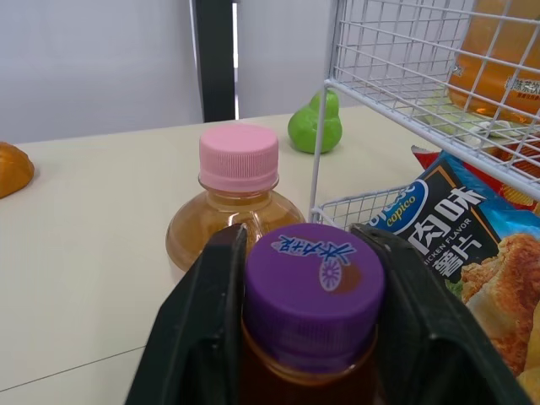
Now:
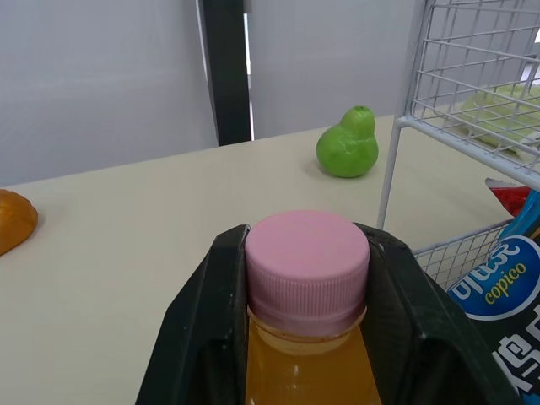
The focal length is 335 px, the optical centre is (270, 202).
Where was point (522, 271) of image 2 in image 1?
[412, 201]
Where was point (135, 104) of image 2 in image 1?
[127, 81]
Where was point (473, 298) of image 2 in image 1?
[380, 224]
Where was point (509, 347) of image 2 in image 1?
hidden
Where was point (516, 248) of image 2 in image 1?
[413, 187]
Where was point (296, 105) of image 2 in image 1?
[279, 93]
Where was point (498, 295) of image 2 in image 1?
[395, 219]
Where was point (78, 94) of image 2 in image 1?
[73, 67]
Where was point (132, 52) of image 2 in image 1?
[127, 32]
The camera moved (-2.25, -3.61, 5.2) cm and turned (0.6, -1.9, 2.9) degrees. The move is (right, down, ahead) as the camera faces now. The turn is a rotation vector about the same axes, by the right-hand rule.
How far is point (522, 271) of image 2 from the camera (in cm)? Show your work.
In image 1: (412, 201)
Lens distortion: small
Without the rotation = (412, 201) rotated by (-0.6, 1.9, -2.9) degrees = (425, 197)
Disparity in x = 425 - 522 = -97 px
Pixels from centre = 425 - 270 = 155 px
Depth = (focal length · move right - pixels from centre · move ahead) / disparity = (335 · (-2.25) - 155 · 5.2) / (-97) = (-753.75 - 806) / (-97) = -1559.75 / (-97) = 16.1 cm
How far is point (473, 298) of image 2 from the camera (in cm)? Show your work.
In image 1: (380, 224)
Lens distortion: small
Without the rotation = (380, 224) rotated by (-0.6, 1.9, -2.9) degrees = (394, 222)
Disparity in x = 394 - 473 = -79 px
Pixels from centre = 394 - 270 = 124 px
Depth = (focal length · move right - pixels from centre · move ahead) / disparity = (335 · (-2.25) - 124 · 5.2) / (-79) = (-753.75 - 644.8) / (-79) = -1398.55 / (-79) = 17.7 cm
